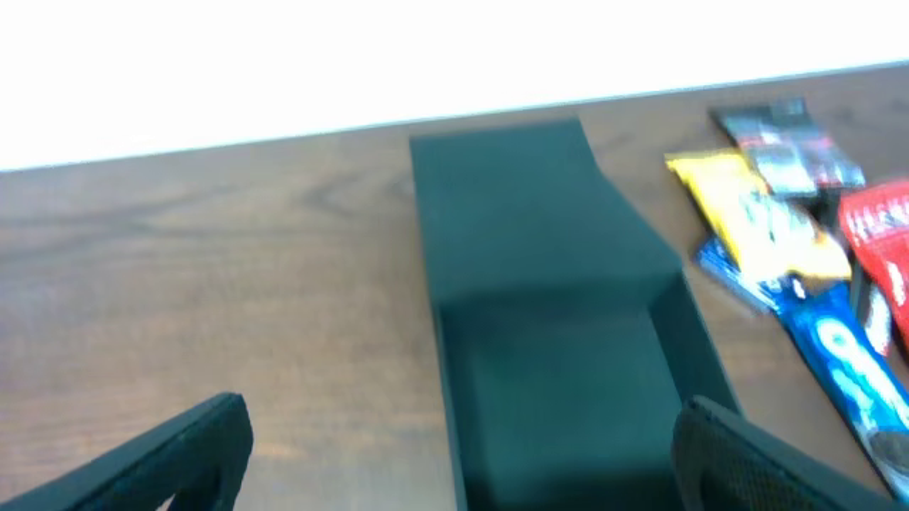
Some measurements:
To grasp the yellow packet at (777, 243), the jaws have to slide right.
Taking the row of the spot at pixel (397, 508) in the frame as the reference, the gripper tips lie above it.
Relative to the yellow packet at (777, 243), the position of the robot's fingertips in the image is lower.
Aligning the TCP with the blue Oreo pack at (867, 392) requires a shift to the right.
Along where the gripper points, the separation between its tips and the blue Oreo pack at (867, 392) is 8 in.
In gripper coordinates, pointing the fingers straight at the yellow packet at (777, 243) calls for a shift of 11 in right and 4 in down.
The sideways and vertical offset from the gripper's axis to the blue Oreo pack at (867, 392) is 12 in right and 7 in down.
